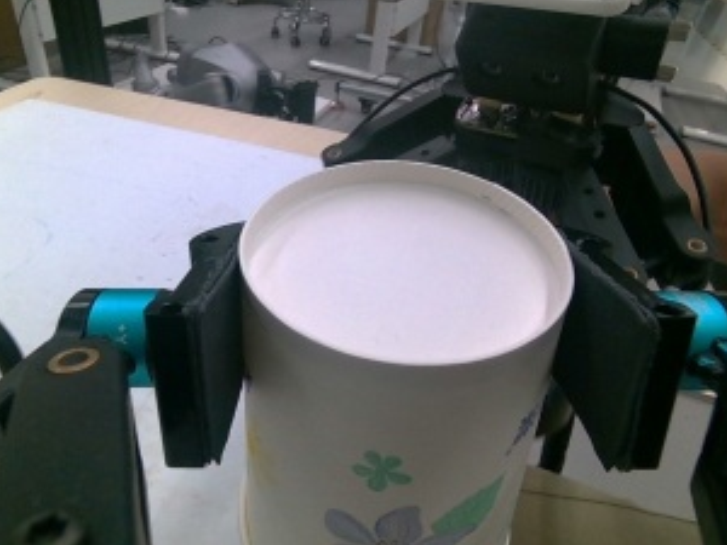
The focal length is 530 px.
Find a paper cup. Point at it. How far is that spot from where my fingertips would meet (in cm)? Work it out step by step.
Where the fingertips would meet: pixel (391, 291), depth ≈ 11.4 cm
Paper cup: pixel (408, 265), depth ≈ 9.1 cm
Ahead = object depth - fingertip depth = 9.1 - 11.4 = -2.3 cm
Right of the fingertips ≈ 0.1 cm
Down from the fingertips ≈ -0.6 cm
Distance = √(ahead² + right² + down²) = √((-2.3)² + 0.1² + (-0.6)²) = 2.4 cm
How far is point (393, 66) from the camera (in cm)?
291.4
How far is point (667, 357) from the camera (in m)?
0.07
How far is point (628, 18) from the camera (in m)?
0.15
